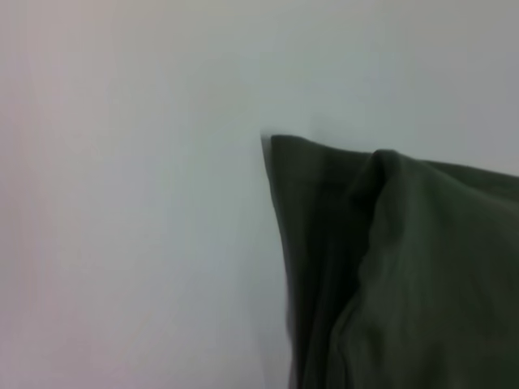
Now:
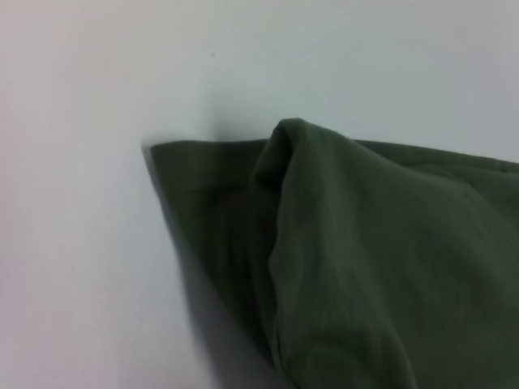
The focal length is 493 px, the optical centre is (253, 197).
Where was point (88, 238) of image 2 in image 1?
[216, 235]
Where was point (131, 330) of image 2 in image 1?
[248, 314]
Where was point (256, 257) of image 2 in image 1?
[348, 259]
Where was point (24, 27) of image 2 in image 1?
[169, 62]
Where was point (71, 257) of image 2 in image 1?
[204, 249]
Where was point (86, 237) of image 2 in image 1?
[214, 233]
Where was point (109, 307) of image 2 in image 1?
[231, 293]
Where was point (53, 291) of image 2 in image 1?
[190, 276]
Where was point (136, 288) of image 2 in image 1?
[251, 280]
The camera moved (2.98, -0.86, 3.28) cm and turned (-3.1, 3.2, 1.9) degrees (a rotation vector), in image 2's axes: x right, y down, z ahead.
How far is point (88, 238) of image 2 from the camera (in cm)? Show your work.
Same point in image 1: (216, 235)
Lens distortion: small
Corrected for the turn = (216, 235) rotated by (3.1, -3.2, -1.9) degrees = (189, 210)
Disparity in x = 189 − 88 = 101 px
Pixels from centre = 189 − 253 = -64 px
Depth = (focal length × move right − pixels from centre × move ahead) / disparity = (493 × 2.98 − (-64) × 3.28) / 101 = (1469.14 − (-209.92)) / 101 = 1679.06 / 101 = 16.6 cm
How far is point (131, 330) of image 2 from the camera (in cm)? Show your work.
Same point in image 1: (248, 314)
Lens distortion: small
Corrected for the turn = (248, 314) rotated by (3.1, -3.2, -1.9) degrees = (224, 287)
Disparity in x = 224 − 131 = 93 px
Pixels from centre = 224 − 253 = -29 px
Depth = (focal length × move right − pixels from centre × move ahead) / disparity = (493 × 2.98 − (-29) × 3.28) / 93 = (1469.14 − (-95.12)) / 93 = 1564.26 / 93 = 16.8 cm
